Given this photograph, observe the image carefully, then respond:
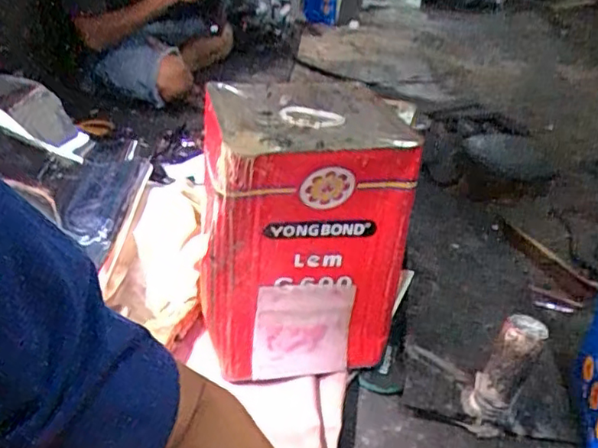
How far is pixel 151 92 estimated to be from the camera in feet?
5.332

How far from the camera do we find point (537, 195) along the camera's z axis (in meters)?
1.450

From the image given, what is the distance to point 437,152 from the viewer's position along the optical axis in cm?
143.8

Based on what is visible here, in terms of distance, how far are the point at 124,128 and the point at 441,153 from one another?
840 mm

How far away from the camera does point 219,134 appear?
2.363 feet

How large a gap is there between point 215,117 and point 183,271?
0.345 metres

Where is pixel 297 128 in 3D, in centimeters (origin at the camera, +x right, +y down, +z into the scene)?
(-0.2, -12.1, 74.6)

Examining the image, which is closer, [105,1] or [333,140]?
[333,140]

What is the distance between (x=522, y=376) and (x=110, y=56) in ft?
4.477

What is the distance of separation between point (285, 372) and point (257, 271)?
0.164 meters

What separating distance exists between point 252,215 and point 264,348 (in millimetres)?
214

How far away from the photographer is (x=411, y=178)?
71.3 centimetres

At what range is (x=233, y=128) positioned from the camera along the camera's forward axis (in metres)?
0.717

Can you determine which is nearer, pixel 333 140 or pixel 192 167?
pixel 333 140

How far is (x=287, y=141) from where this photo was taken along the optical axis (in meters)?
0.698

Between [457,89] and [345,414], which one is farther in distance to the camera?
[457,89]

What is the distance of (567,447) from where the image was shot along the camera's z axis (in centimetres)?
78.7

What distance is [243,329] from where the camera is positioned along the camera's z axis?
31.36 inches

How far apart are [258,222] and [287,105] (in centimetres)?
19.4

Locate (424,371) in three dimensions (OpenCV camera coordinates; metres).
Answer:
(0.181, 0.212, 0.851)

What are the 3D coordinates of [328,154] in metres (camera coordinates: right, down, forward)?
(0.033, -0.078, 0.665)

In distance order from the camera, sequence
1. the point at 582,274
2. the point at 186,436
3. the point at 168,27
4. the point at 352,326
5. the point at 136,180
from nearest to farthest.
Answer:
1. the point at 186,436
2. the point at 352,326
3. the point at 136,180
4. the point at 582,274
5. the point at 168,27

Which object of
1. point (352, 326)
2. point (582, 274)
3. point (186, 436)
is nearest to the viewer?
point (186, 436)
